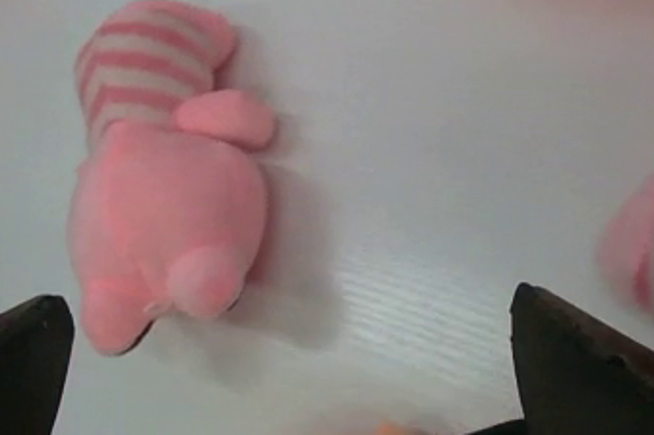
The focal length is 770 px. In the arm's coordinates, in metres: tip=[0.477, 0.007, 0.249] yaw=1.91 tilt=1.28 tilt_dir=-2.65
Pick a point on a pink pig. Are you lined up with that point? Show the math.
Pink pig: at (171, 198)
Going straight down, the gripper lands at: (531, 414)
Gap right in the picture ≈ -0.139 m
Gap up in the picture ≈ 0.099 m
Picture right, in the arm's axes = (cos(yaw), sin(yaw)) = (cos(1.91), sin(1.91)) = (-0.333, 0.943)
Picture up, in the arm's axes = (-sin(yaw), cos(yaw)) = (-0.943, -0.333)
Move = gap right · picture right + gap up · picture up = -0.139 · (-0.333, 0.943) + 0.099 · (-0.943, -0.333) = (-0.047, -0.164) m
Goal = tip + move = (0.477, 0.007) + (-0.047, -0.164) = (0.430, -0.157) m
Length of the move = √((-0.047)² + (-0.164)²) = 0.171 m
Lined up (within 0.02 m)? 0.171 ≥ 0.02, so no
